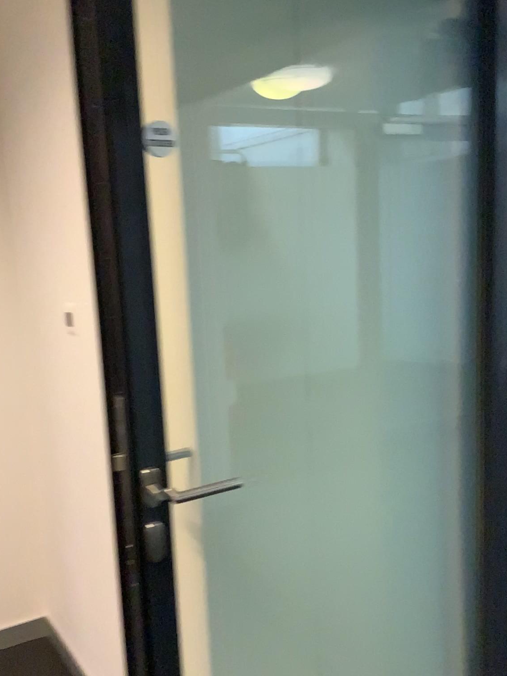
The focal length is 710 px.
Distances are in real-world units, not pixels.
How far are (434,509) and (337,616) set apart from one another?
0.37 m

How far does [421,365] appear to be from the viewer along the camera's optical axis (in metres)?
1.74

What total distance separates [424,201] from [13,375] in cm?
163

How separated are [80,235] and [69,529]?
1.26 meters

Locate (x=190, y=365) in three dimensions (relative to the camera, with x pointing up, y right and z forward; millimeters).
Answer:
(-53, -122, 1370)

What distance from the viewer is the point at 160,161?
1.37m

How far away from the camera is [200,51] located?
134 centimetres

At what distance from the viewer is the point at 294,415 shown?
1.56m

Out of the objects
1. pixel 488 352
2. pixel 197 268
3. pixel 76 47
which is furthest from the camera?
pixel 488 352

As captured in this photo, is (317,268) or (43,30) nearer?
(317,268)

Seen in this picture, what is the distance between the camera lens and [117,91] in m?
1.21

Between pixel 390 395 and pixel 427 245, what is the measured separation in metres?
0.37

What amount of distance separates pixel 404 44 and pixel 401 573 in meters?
1.26

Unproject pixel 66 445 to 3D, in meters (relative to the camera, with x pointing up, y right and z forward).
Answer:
(-0.32, -0.55, 2.08)

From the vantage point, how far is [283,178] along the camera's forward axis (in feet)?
4.85

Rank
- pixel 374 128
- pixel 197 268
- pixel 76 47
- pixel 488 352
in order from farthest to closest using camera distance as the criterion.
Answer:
1. pixel 488 352
2. pixel 374 128
3. pixel 197 268
4. pixel 76 47

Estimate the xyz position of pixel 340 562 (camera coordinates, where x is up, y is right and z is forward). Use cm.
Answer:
(-53, 21, 167)

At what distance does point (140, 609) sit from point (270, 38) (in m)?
1.12

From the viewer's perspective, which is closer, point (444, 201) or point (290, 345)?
point (290, 345)

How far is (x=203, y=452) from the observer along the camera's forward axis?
1437 mm

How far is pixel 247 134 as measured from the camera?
55.8 inches

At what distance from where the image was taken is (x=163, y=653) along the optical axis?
135cm

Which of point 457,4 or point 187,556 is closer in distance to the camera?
point 187,556
